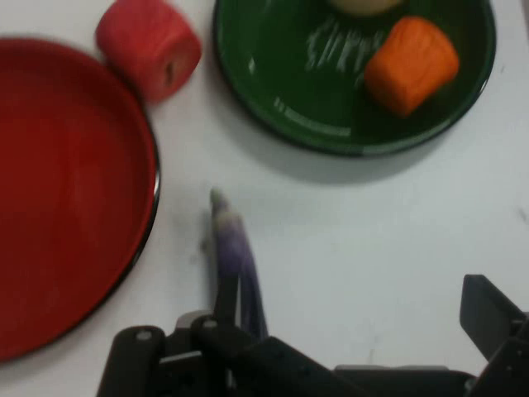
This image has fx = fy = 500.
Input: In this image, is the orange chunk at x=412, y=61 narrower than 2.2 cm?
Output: no
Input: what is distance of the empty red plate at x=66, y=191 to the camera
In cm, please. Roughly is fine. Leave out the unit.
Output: 39
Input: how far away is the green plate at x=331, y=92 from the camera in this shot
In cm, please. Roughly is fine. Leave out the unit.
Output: 42
